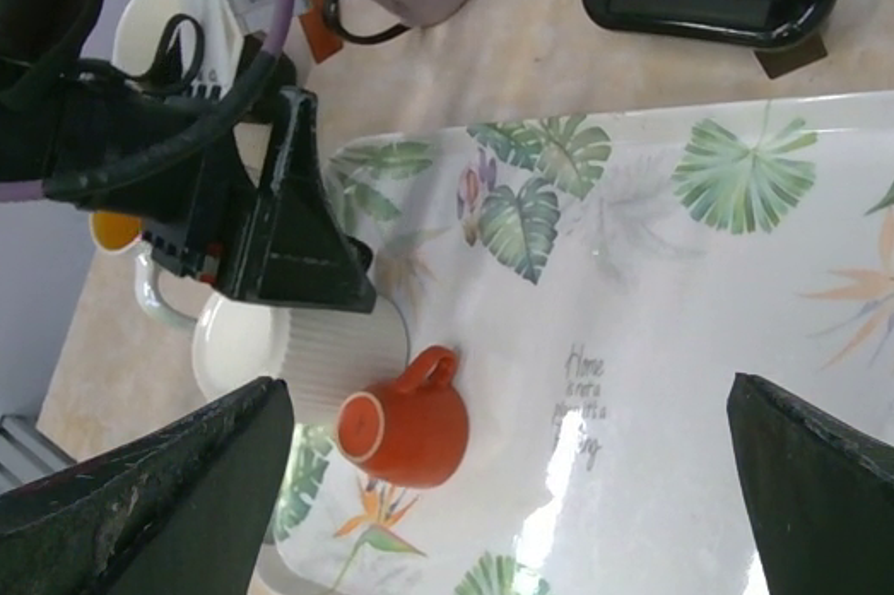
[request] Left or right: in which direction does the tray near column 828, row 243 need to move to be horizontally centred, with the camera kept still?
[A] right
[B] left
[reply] [B] left
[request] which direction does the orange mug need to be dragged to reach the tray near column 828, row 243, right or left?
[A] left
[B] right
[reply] [B] right
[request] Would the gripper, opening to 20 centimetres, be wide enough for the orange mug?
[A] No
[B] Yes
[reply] [B] Yes
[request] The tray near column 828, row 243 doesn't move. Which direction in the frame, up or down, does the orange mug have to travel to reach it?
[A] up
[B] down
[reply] [A] up
